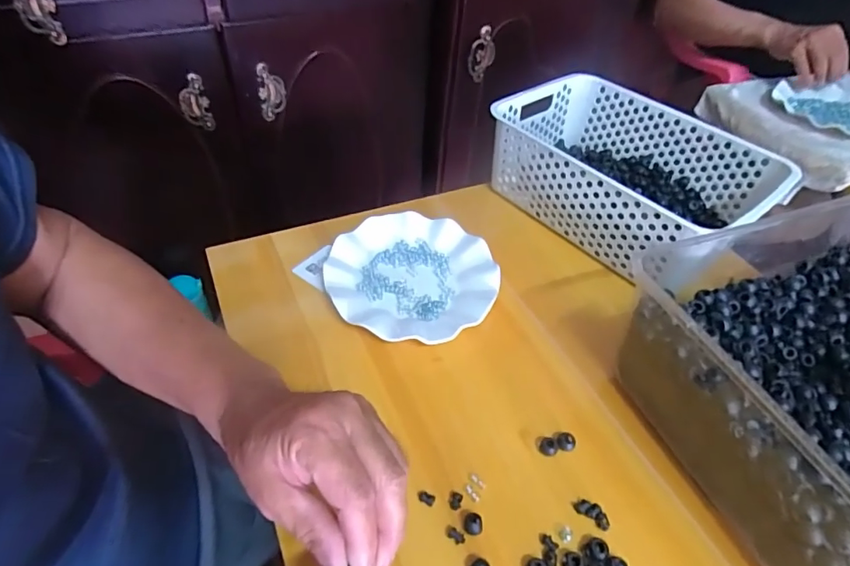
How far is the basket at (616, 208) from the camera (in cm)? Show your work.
Opposite edges: (490, 106), (752, 222)
Physical size ≈ 35.9 cm
Size in the image = √((752 − 490)² + (222 − 106)²) = 287 px
Focal length ≈ 510 px
Depth = focal length × physical size ÷ size in the image = 510 × 35.9 ÷ 287 = 63.8 cm
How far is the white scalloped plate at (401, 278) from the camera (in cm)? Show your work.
Opposite edges: (322, 278), (500, 278)
Physical size ≈ 19.5 cm
Size in the image = 500 − 322 = 178 px
Depth = focal length × physical size ÷ size in the image = 510 × 19.5 ÷ 178 = 55.9 cm
